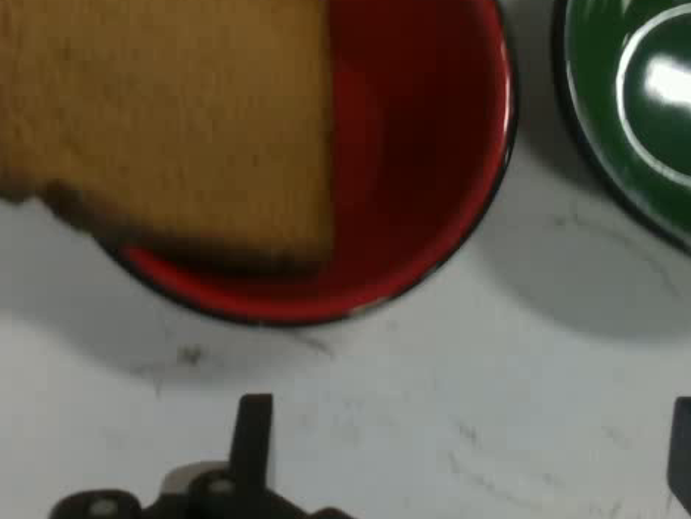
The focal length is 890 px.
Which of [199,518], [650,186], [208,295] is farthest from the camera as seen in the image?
[650,186]

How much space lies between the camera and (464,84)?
30.0 cm

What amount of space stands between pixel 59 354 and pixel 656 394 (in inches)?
8.90

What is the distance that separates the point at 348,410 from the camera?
337 mm

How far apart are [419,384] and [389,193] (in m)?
0.07

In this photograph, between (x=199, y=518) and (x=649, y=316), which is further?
(x=649, y=316)

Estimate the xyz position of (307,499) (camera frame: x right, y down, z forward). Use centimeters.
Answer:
(-1.4, 9.0, 33.4)

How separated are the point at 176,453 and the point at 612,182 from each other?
0.599 feet

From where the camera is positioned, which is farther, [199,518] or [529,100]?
[529,100]

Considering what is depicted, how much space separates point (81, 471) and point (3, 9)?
169mm

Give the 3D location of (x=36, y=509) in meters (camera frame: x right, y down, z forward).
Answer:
(-0.114, 0.092, 0.327)

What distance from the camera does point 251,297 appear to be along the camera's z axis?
27.9 cm

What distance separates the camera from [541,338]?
34.4 cm

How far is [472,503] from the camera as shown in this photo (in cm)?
33.8

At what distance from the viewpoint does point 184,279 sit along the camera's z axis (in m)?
0.28

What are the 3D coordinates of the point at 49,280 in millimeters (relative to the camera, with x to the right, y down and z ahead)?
(-111, 8, 333)

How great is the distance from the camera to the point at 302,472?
334 millimetres

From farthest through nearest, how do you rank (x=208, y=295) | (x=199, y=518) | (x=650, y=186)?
(x=650, y=186) → (x=208, y=295) → (x=199, y=518)

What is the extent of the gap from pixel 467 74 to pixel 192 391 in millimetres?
152

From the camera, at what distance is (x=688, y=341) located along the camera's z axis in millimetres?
347

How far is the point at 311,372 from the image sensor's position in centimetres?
33.7

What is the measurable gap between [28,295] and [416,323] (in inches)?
5.76

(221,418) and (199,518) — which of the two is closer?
(199,518)
